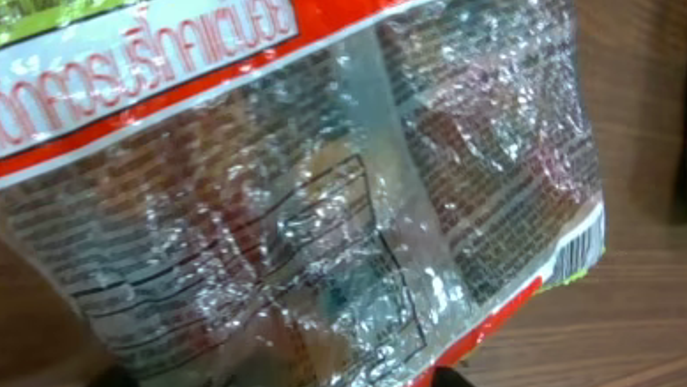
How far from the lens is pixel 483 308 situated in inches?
4.86

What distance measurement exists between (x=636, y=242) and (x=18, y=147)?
0.212m

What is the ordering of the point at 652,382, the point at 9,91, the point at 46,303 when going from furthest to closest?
the point at 652,382 → the point at 46,303 → the point at 9,91

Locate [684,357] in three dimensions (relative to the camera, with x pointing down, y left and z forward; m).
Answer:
(0.069, -0.143, 0.259)

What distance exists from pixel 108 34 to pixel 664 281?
234mm

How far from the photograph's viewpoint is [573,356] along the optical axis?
20.5 centimetres

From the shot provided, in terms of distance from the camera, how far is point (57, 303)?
0.099 meters

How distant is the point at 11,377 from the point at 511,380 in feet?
0.473

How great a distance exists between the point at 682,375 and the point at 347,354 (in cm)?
21.9

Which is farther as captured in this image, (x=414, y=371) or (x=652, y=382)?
(x=652, y=382)

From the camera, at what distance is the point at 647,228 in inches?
8.80

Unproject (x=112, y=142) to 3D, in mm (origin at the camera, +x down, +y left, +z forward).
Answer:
(-7, 32, 75)

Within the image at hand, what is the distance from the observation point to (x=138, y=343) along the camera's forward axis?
83 millimetres

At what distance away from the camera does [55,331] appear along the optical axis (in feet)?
0.325

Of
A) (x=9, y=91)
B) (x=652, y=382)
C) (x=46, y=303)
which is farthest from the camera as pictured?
(x=652, y=382)

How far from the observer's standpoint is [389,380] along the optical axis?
0.107 m

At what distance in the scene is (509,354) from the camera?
18.3cm

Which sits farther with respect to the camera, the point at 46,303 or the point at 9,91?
the point at 46,303

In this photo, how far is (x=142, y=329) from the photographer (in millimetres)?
83

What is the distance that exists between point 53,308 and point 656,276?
0.217 metres

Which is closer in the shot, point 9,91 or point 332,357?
point 9,91

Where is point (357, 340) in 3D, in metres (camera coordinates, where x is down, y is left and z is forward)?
(0.026, -0.002, 0.103)
